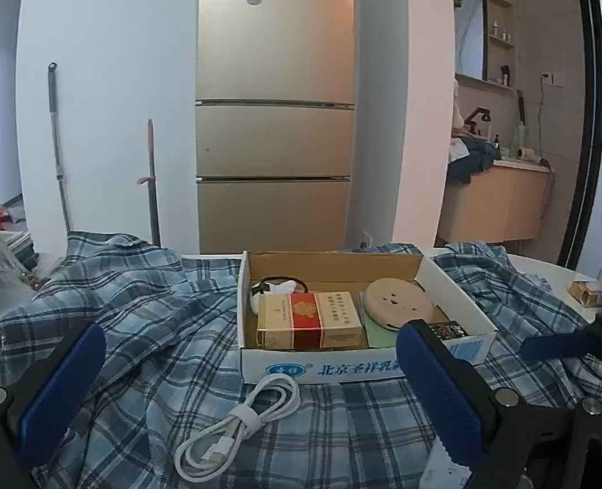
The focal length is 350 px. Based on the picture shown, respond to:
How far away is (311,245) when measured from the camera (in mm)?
1269

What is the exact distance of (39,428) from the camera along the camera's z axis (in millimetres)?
57

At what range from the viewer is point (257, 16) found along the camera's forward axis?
92.8 centimetres

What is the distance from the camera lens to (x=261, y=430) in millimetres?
234

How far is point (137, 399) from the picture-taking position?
0.771 feet

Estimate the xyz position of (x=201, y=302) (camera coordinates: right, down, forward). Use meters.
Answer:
(-0.111, 0.067, 0.382)

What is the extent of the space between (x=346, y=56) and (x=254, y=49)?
31.3 cm

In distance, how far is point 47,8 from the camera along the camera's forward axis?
1.040 metres

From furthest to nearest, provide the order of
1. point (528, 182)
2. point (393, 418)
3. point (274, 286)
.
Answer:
point (528, 182) > point (274, 286) > point (393, 418)

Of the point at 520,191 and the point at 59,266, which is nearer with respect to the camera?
the point at 59,266

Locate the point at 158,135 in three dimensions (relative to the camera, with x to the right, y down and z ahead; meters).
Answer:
(-0.645, -0.495, 1.451)

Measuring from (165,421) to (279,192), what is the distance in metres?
0.991

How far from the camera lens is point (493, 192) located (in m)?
1.490

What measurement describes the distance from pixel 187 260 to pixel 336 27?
959mm

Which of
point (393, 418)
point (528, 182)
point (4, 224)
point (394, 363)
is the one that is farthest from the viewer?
point (4, 224)

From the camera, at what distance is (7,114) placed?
7.774 feet

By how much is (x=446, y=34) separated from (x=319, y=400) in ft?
4.789

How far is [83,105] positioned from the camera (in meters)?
1.293

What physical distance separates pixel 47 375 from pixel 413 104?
141.3 centimetres

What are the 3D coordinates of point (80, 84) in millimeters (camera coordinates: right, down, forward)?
(-997, -734, 1249)

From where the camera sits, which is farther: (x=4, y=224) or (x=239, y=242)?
(x=4, y=224)

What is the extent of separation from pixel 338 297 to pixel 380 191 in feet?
4.125
